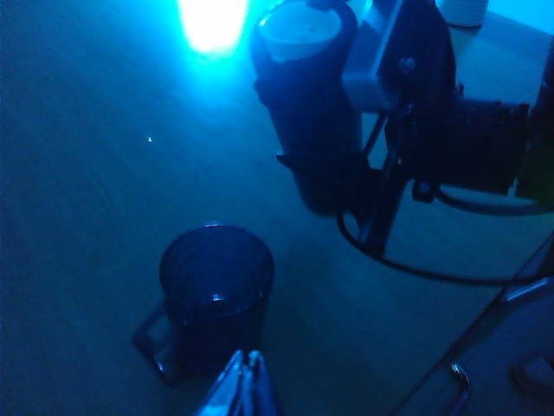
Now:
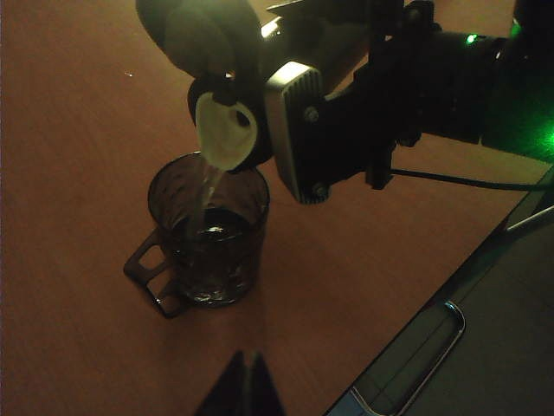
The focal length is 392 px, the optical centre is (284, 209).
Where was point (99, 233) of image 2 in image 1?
[111, 294]
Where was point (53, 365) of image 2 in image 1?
out of view
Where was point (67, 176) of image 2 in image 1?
[84, 236]
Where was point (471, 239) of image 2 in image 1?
[472, 312]
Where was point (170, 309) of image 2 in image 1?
[171, 378]
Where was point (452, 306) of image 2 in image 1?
[457, 369]
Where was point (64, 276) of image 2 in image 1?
[74, 337]
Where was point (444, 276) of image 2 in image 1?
[445, 351]
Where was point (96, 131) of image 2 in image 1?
[115, 192]
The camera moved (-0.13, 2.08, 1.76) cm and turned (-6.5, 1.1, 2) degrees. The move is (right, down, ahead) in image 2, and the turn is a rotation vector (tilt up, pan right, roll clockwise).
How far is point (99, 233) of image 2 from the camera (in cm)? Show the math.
Same point in image 1: (111, 294)
Lens distortion: small
Corrected for the turn = (111, 294) rotated by (6.5, -1.1, -2) degrees = (108, 255)
Shift in y = 255 - 233 = 22 px
Pixels from centre = 255 - 209 = 46 px
Depth = (focal length * move down - pixels from centre * move ahead) / shift = (392 * 2.08 - 46 * 1.76) / 22 = (815.36 - 80.96) / 22 = 734.4 / 22 = 33.4 cm
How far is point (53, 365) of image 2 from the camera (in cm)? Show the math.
Same point in image 1: out of view, so can't triangulate
Depth by eye: about 27.2 cm
